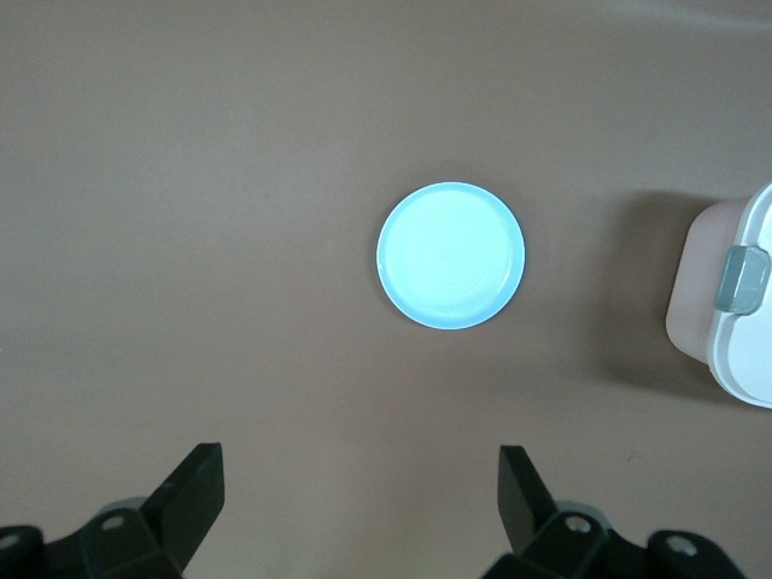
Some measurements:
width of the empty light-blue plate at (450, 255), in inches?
7.4 inches
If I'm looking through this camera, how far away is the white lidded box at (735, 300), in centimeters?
44.7 centimeters
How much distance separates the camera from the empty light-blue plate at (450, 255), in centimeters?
60.5 centimeters
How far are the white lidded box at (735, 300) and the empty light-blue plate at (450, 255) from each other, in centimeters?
30.5 centimeters
